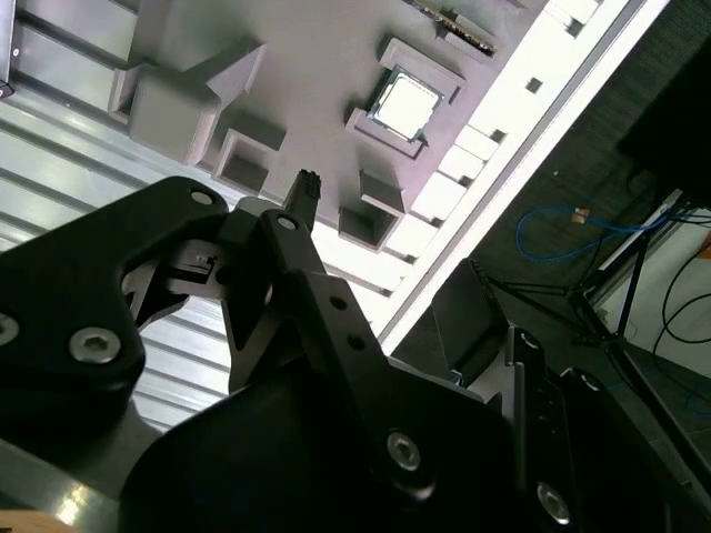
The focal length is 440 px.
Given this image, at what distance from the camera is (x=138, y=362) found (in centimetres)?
6.3

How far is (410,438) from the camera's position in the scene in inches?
2.64

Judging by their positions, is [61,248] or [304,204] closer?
[61,248]

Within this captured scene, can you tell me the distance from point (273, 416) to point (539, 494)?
4.3cm

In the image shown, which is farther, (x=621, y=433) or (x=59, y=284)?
(x=621, y=433)

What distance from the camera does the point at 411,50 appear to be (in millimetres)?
270

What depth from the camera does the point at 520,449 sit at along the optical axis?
0.076 m

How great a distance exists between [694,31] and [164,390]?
1358mm

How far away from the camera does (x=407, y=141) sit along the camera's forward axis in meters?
0.302

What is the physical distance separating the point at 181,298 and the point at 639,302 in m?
1.521

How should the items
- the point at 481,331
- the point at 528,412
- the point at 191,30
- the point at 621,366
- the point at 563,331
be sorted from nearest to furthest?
the point at 528,412, the point at 481,331, the point at 191,30, the point at 621,366, the point at 563,331

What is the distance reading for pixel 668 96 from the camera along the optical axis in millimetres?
1114

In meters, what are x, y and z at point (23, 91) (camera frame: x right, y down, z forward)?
(-0.227, -0.119, 0.299)

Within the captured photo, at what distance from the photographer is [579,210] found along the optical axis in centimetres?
130.8

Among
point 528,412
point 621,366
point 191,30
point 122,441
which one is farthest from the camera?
point 621,366

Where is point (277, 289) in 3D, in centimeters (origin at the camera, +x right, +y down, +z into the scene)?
(-1.7, 0.6, 9.6)

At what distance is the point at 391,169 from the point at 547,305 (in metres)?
1.280

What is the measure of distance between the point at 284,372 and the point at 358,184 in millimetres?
263

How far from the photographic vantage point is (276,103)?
0.297 metres

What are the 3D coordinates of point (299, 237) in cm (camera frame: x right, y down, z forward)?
(-1.4, -0.7, 10.9)

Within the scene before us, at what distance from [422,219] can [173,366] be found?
0.953 feet

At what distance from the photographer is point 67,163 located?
0.327 m

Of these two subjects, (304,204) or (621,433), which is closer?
(621,433)
